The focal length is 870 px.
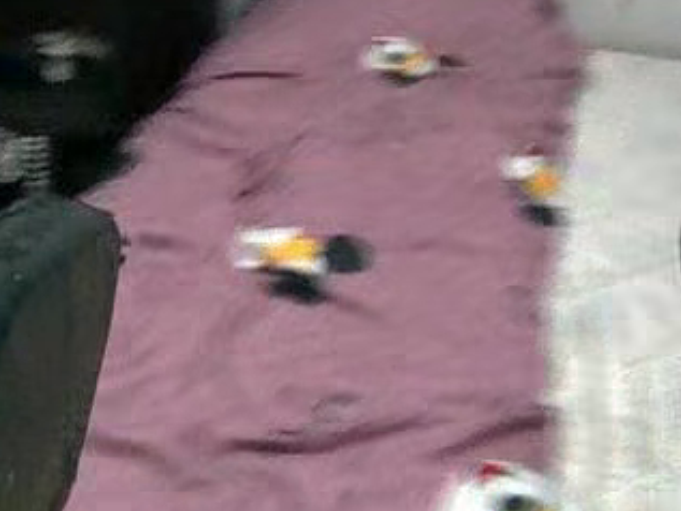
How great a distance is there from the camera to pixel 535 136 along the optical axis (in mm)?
982

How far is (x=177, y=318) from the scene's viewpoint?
70.6cm

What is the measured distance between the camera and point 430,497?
1.855 feet

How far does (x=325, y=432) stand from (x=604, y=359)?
25.2 cm

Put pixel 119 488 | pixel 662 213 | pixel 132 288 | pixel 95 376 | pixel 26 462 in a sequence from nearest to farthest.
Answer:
pixel 26 462, pixel 95 376, pixel 119 488, pixel 132 288, pixel 662 213

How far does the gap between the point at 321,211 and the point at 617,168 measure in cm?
36.8

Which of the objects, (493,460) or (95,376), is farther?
(493,460)

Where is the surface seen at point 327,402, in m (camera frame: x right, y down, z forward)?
(-0.009, 0.101, 0.627)

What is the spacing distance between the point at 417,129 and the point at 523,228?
188 millimetres

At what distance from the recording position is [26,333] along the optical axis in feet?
0.240

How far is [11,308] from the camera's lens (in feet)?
0.232

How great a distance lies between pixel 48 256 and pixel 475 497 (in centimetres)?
52.3

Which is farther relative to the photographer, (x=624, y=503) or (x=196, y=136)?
(x=196, y=136)

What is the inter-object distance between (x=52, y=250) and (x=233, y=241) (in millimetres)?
717

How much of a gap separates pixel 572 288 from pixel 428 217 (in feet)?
0.482

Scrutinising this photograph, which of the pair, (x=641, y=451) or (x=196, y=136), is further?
(x=196, y=136)

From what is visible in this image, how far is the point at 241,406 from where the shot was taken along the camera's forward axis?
0.620 meters

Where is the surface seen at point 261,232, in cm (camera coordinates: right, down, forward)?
(-7.2, -2.2, 80.6)

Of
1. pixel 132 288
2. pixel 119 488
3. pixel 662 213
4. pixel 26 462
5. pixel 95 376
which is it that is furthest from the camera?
pixel 662 213

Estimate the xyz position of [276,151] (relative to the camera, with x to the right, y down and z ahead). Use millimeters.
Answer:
(-67, -111, 924)

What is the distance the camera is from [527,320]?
28.48 inches

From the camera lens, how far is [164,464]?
0.573m

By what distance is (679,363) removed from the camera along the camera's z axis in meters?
0.718
